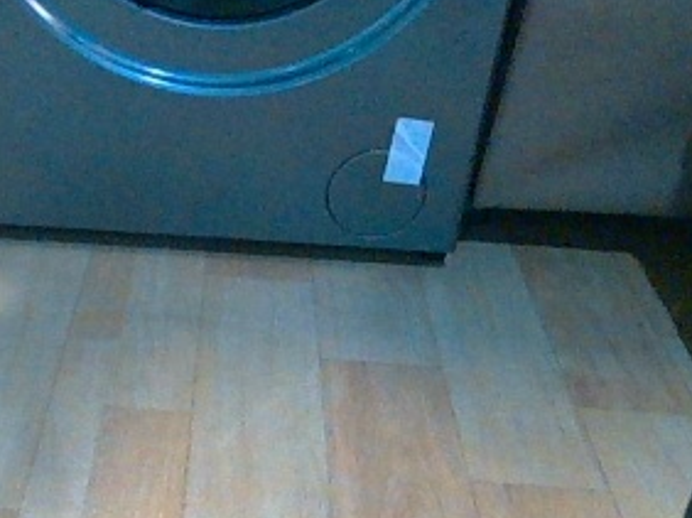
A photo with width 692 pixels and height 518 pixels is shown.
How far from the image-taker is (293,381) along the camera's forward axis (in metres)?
1.001

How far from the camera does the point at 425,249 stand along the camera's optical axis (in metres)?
1.192

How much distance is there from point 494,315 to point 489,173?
0.163 m

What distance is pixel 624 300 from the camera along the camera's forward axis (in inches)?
48.05

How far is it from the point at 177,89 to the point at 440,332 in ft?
1.281

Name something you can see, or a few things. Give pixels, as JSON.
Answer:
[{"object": "washing machine", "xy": [195, 158]}]

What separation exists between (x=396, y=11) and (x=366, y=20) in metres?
0.030

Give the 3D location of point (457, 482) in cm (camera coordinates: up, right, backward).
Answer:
(-20.5, 10.0, -91.3)

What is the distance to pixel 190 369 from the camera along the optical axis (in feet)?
3.248

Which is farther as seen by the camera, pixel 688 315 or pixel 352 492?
pixel 688 315

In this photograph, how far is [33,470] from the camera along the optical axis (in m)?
0.836

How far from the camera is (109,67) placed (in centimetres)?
100.9

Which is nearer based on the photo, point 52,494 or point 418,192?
point 52,494

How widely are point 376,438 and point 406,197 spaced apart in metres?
0.310

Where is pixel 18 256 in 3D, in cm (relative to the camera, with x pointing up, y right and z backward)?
(0.4, -38.4, -111.2)

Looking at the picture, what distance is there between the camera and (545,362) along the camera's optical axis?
1.092m

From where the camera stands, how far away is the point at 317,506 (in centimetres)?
85.8
